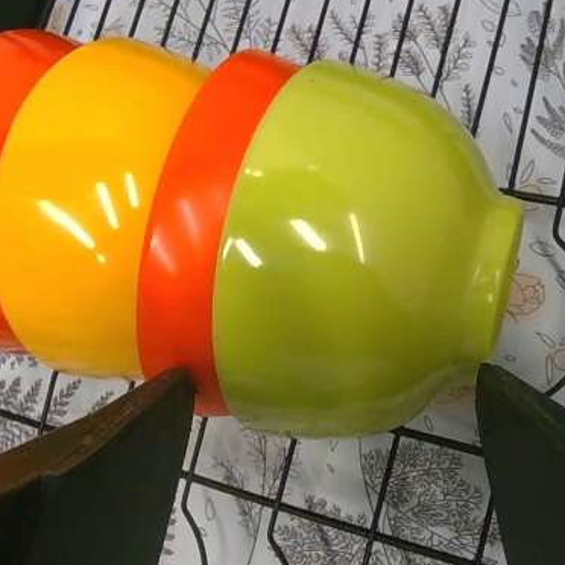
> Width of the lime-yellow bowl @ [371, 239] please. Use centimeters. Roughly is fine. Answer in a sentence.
The breadth of the lime-yellow bowl @ [371, 239] is about 7 cm.
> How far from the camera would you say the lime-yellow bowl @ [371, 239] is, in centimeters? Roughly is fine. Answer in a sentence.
From where the picture was taken, the lime-yellow bowl @ [371, 239] is about 13 cm away.
